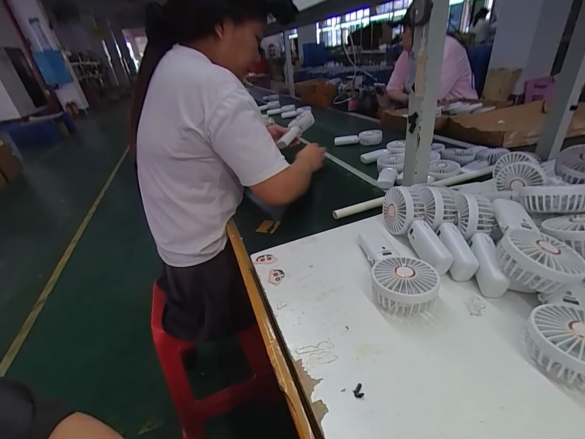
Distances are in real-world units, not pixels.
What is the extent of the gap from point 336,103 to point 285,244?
163.6 centimetres

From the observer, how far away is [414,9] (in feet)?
1.65

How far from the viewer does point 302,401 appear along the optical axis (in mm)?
310

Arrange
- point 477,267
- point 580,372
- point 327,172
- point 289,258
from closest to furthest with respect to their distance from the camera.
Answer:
point 580,372 → point 477,267 → point 289,258 → point 327,172

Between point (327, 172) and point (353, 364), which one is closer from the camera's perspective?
point (353, 364)

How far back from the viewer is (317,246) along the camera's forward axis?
54.2 cm

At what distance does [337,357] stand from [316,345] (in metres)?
0.03

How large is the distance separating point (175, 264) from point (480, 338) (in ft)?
2.12

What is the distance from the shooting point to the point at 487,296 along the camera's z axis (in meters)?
0.40

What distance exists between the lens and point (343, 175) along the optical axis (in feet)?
2.95

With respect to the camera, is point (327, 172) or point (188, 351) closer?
point (327, 172)

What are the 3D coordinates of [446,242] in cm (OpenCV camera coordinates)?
(24.4, 3.7, 45.3)

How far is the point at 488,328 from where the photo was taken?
360 mm

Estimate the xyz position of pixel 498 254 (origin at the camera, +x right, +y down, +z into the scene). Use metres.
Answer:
(0.273, 0.046, 0.379)

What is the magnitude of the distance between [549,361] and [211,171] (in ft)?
2.09

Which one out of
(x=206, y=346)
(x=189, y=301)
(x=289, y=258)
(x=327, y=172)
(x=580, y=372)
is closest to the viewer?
(x=580, y=372)

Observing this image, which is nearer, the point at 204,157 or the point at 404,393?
the point at 404,393

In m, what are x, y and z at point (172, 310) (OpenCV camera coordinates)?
(-0.336, 0.254, 0.799)

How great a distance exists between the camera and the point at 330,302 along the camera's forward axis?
1.369ft

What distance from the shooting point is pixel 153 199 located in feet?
2.21

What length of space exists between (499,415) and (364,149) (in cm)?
102.8

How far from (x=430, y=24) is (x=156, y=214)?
2.203 feet

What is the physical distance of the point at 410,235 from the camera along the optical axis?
49.3 cm
